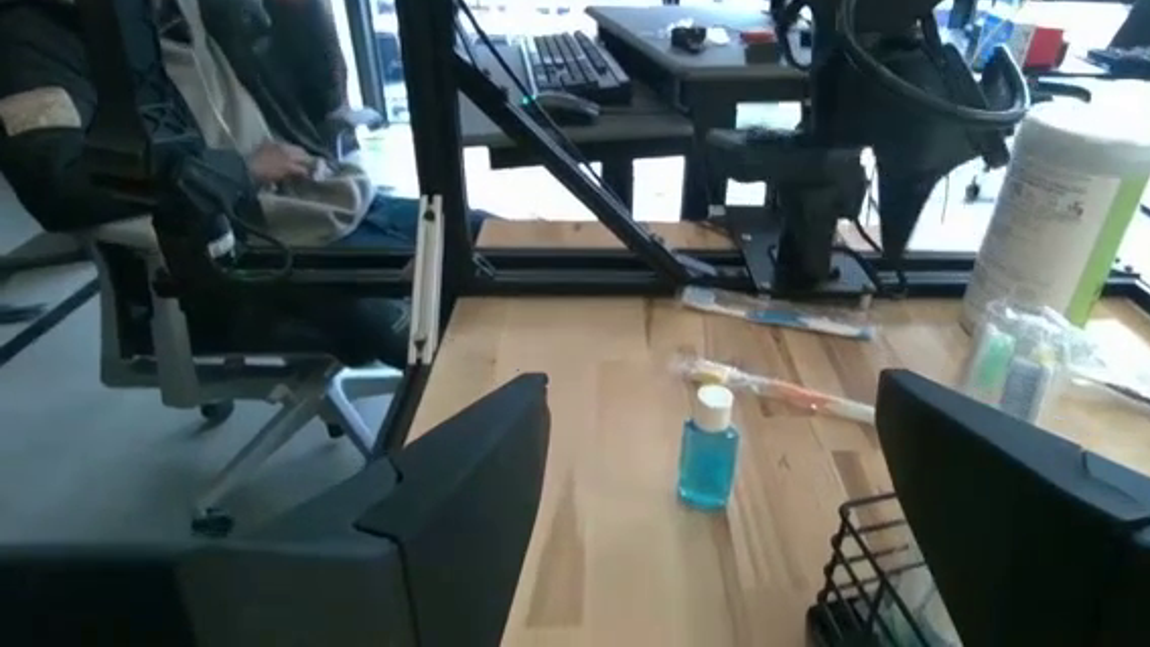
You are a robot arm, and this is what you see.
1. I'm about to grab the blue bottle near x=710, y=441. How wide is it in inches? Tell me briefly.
Around 1.4 inches, I'd say.
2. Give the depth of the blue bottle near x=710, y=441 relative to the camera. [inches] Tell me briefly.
16.2 inches from the camera.
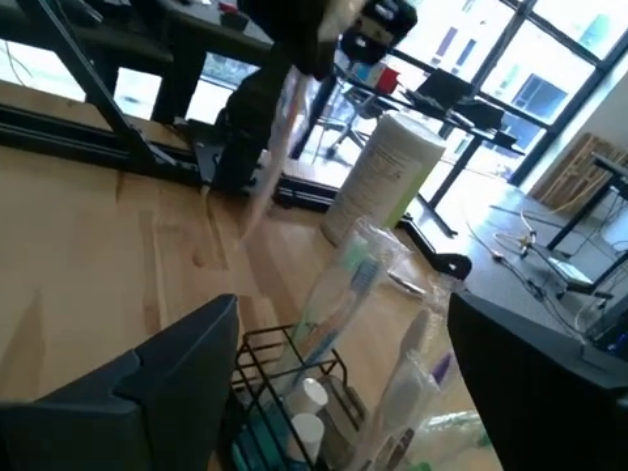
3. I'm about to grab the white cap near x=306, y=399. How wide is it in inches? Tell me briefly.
Around 1.1 inches, I'd say.
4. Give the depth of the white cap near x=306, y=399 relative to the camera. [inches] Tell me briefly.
11.4 inches from the camera.
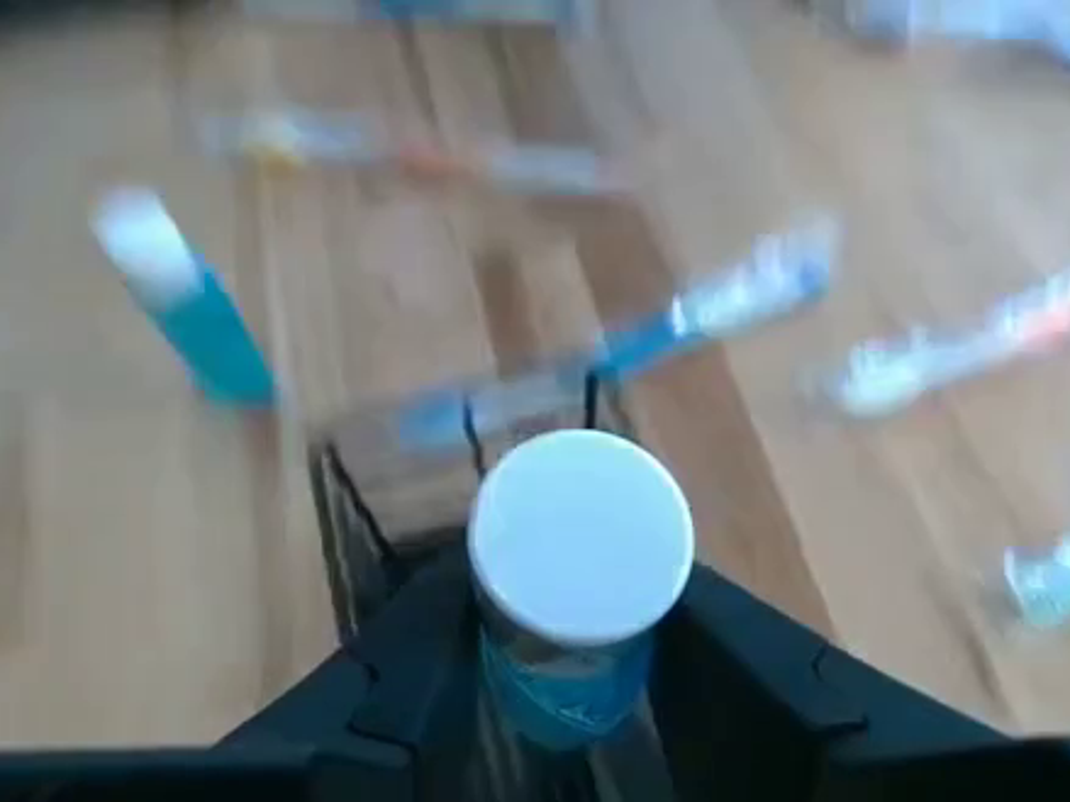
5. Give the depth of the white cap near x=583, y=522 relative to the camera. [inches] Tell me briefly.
3.1 inches from the camera.
